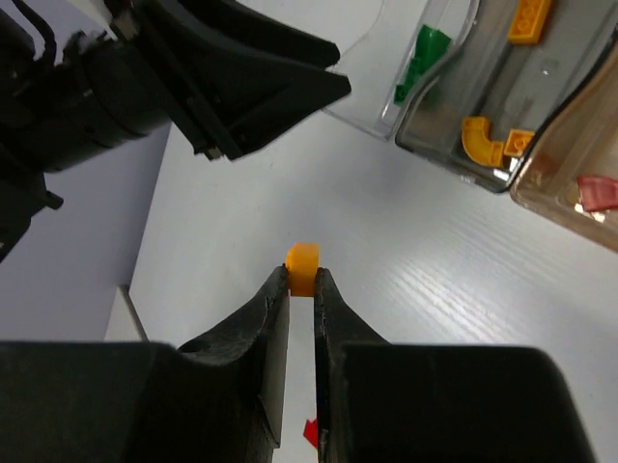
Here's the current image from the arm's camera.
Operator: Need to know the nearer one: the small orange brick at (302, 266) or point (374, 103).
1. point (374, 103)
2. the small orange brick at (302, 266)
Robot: 2
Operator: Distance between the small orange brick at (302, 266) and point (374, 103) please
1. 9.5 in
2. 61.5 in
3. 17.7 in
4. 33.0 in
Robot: 1
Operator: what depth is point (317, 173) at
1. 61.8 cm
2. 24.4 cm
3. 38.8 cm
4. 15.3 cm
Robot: 3
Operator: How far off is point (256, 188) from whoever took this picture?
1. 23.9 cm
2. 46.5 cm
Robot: 2
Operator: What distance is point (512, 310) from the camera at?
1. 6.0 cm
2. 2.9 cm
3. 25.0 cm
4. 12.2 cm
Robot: 3
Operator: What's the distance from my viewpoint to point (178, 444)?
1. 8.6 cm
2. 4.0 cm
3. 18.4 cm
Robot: 2
